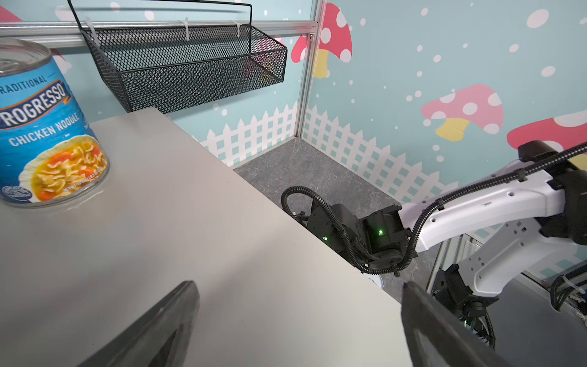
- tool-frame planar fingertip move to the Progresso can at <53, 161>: left by 8 inches and up by 1 inch
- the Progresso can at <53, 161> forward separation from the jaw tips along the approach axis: 4 inches
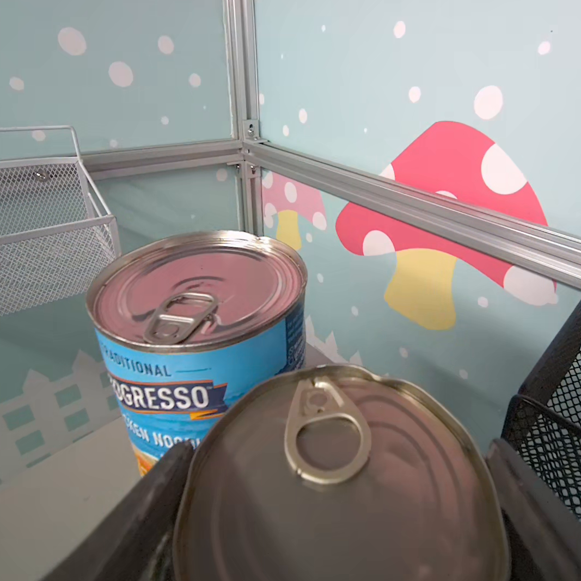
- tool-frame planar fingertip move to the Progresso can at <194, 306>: left by 2 inches and up by 0 inches
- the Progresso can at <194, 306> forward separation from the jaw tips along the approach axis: 2 inches
